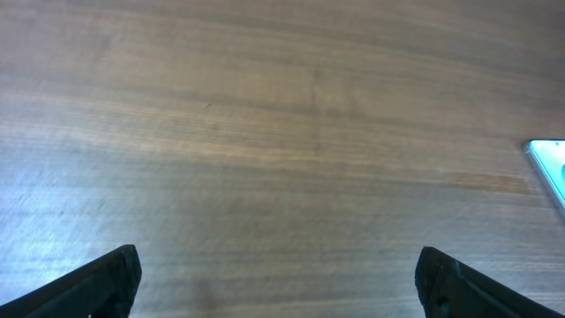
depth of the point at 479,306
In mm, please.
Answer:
67mm
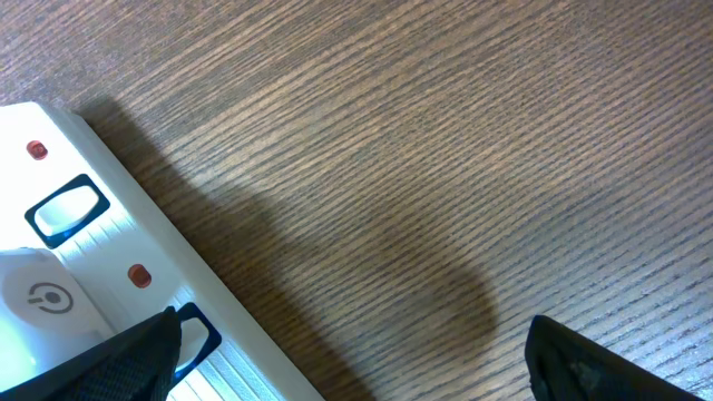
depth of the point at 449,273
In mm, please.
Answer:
114mm
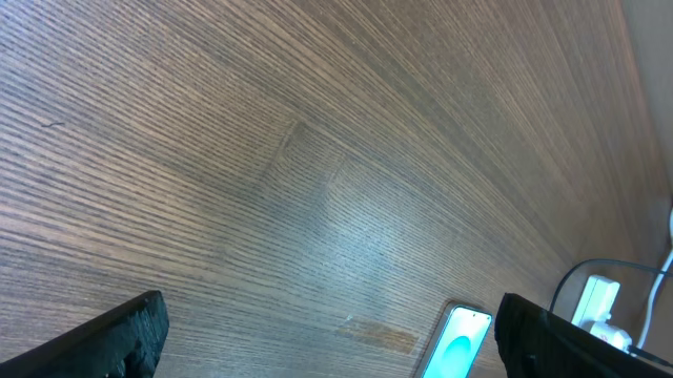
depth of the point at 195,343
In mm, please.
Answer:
174mm
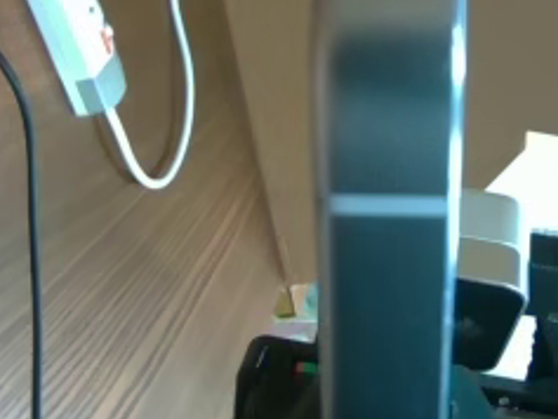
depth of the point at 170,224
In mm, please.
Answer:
731mm
